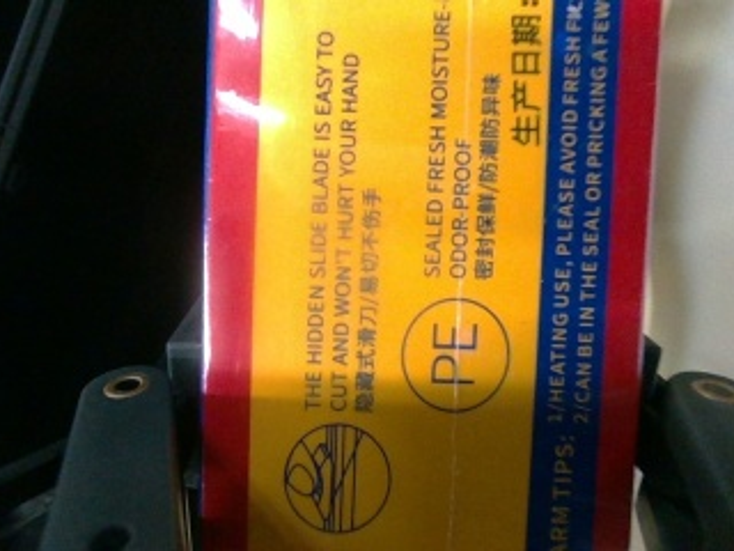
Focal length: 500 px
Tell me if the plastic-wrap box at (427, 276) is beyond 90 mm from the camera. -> No.
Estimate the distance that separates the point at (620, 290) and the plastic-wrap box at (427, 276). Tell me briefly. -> approx 26 mm
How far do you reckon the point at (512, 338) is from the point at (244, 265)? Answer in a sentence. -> The distance is about 37 mm.
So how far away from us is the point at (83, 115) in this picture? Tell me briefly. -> Close to 658 mm.
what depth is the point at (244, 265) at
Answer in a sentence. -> It's 66 mm away.
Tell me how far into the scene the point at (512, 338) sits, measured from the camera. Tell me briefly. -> 67 mm from the camera.
